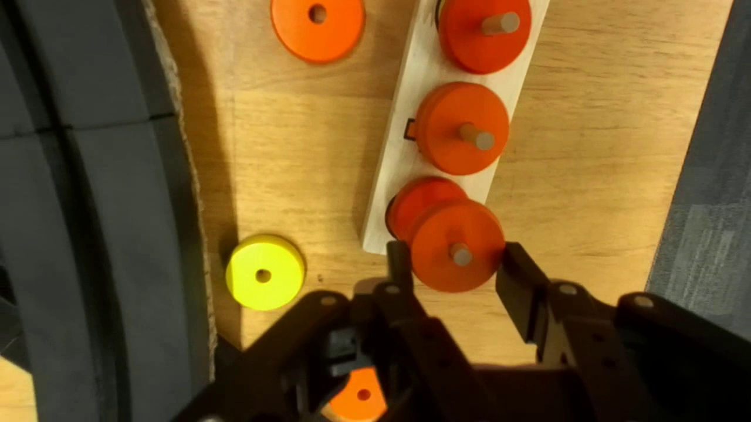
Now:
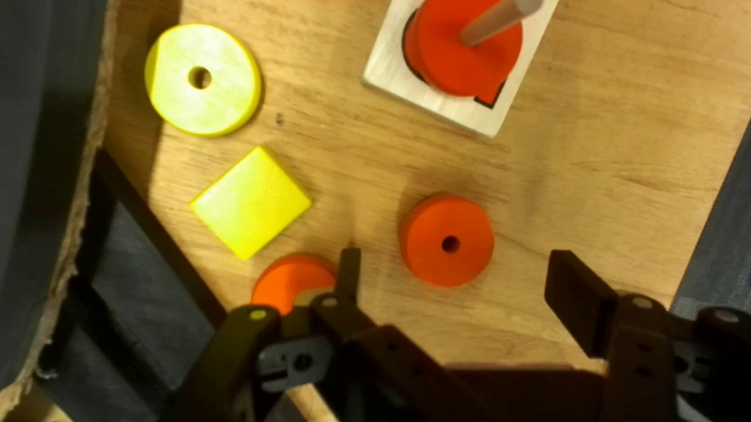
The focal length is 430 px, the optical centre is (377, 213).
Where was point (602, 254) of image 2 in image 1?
hidden
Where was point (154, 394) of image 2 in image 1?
out of view
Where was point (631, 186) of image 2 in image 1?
[587, 258]
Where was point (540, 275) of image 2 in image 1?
hidden
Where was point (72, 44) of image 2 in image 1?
[195, 314]
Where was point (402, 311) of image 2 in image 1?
hidden
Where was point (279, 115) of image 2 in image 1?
[319, 275]
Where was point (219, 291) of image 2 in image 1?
hidden
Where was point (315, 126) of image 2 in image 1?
[346, 276]
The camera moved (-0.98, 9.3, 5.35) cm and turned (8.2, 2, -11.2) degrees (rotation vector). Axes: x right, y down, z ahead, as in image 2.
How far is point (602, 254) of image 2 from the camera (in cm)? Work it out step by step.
Same point in image 1: hidden, so can't triangulate
Depth by eye: about 19.1 cm
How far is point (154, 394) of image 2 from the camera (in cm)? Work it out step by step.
Same point in image 1: out of view, so can't triangulate
Depth by eye: about 16.8 cm
